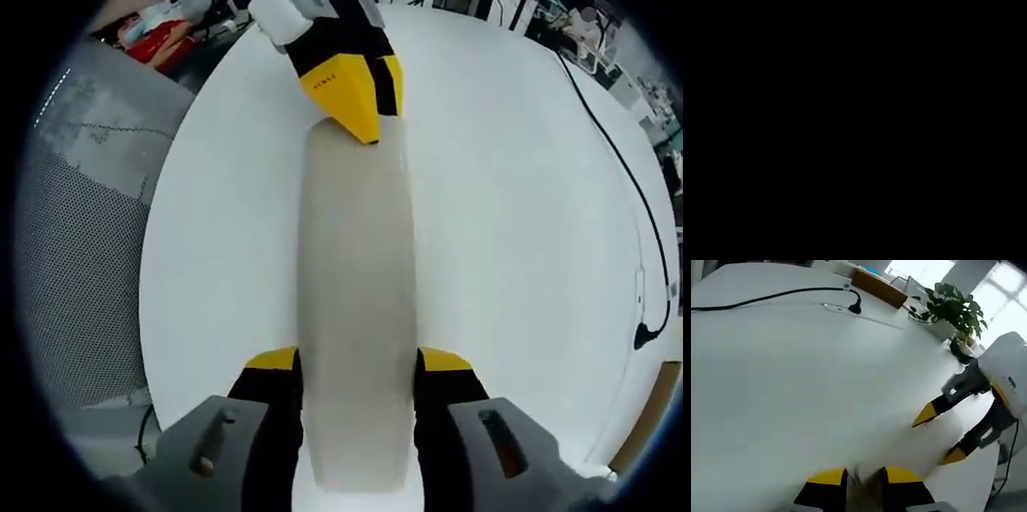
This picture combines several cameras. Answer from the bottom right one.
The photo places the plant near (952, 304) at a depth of 65.6 cm.
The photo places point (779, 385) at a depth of 16.3 cm.
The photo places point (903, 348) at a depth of 38.8 cm.
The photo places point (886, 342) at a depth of 36.5 cm.
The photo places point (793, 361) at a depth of 19.5 cm.
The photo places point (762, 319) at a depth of 21.9 cm.
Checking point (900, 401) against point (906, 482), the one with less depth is point (906, 482).
